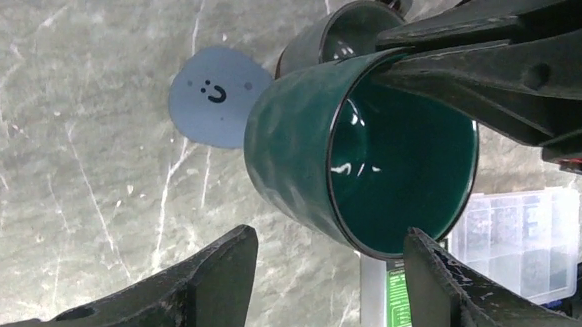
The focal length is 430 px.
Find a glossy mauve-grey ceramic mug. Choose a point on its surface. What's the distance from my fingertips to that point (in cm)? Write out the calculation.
Where the fingertips would meet: at (328, 233), depth ≈ 14.9 cm
Glossy mauve-grey ceramic mug: at (354, 34), depth ≈ 35.4 cm
Forward = object depth − fingertip depth = 35.4 − 14.9 = 20.5 cm
Right of the fingertips ≈ 1.3 cm
Down from the fingertips ≈ -13.9 cm
Total distance = √(forward² + right² + down²) = √(20.5² + 1.3² + (-13.9)²) = 24.8 cm
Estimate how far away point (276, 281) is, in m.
0.39
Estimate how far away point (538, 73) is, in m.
0.13
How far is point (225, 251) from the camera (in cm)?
11.5
